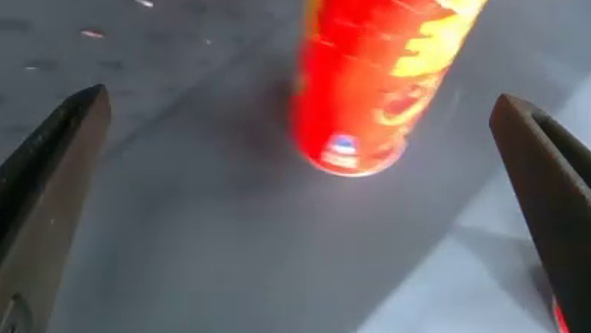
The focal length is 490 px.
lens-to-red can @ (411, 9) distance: 14.4 cm.
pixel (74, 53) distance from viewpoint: 19.7 cm.
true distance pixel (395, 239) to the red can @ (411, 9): 14.2 cm.
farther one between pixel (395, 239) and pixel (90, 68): Pixel (395, 239).
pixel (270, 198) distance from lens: 26.2 cm.
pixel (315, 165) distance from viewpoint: 27.0 cm.
